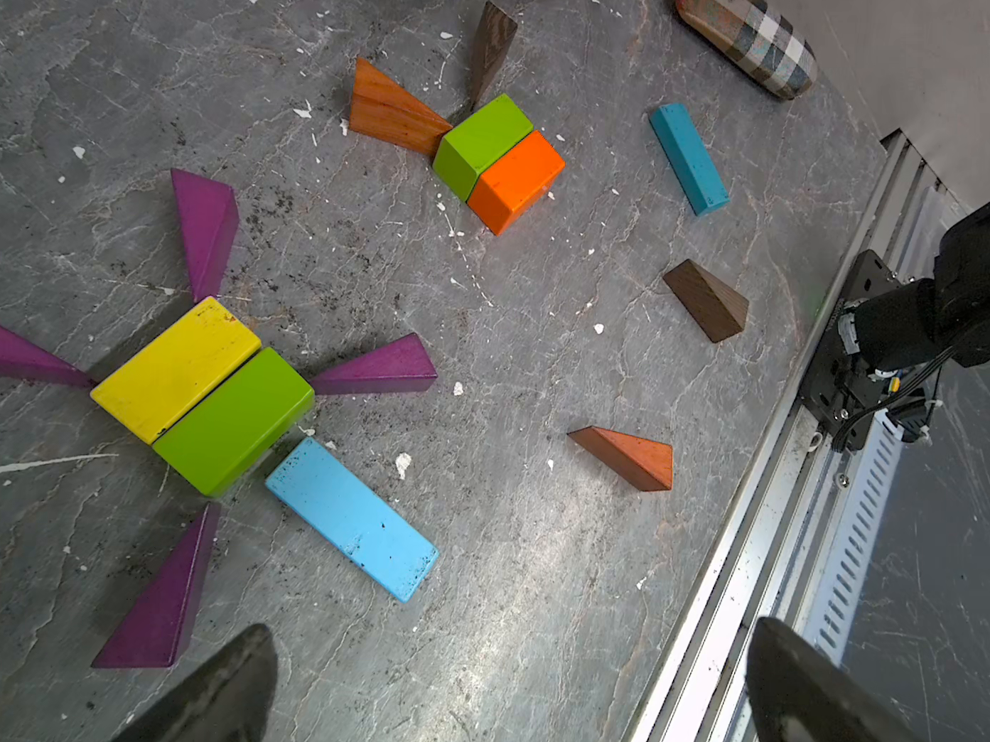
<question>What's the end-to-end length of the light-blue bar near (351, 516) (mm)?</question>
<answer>86 millimetres.</answer>
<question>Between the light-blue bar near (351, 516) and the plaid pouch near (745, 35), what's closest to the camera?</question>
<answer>The light-blue bar.</answer>
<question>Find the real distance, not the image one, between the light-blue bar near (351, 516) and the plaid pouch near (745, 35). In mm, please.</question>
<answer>514 millimetres.</answer>
